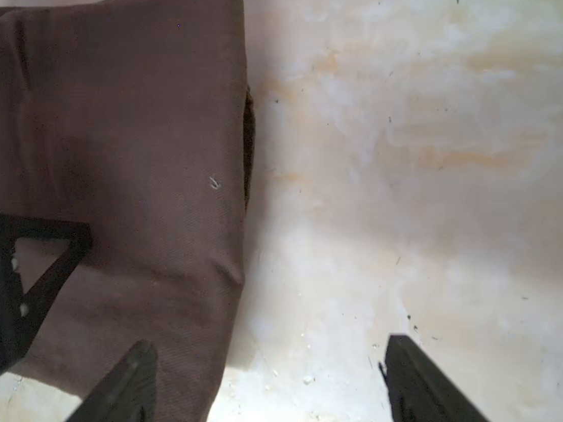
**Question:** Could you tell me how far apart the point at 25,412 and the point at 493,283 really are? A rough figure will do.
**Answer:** Approx. 32cm

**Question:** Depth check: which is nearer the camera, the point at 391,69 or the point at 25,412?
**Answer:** The point at 391,69

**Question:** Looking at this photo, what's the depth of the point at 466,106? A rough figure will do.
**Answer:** Approx. 19cm

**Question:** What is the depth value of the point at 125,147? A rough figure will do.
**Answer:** Approx. 20cm

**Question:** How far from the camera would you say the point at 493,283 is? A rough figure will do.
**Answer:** Approx. 18cm

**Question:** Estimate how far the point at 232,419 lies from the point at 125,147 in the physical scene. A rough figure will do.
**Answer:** Approx. 16cm

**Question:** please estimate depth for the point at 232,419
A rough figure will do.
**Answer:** Approx. 21cm

